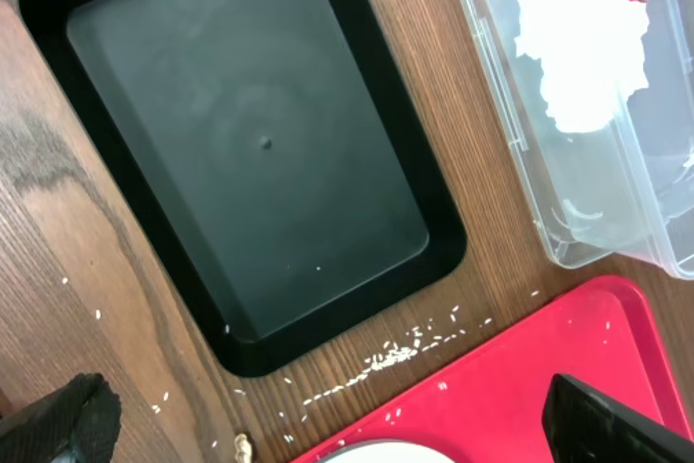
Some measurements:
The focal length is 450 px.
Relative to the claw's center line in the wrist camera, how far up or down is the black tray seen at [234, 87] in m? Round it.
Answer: 0.03 meters up
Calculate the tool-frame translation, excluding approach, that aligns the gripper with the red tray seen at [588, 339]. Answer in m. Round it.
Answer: 0.23 meters right, 0.18 meters down
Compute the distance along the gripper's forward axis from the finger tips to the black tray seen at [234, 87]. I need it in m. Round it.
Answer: Approx. 0.25 meters
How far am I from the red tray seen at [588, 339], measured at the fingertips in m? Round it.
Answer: Approx. 0.38 meters
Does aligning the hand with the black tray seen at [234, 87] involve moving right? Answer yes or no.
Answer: No
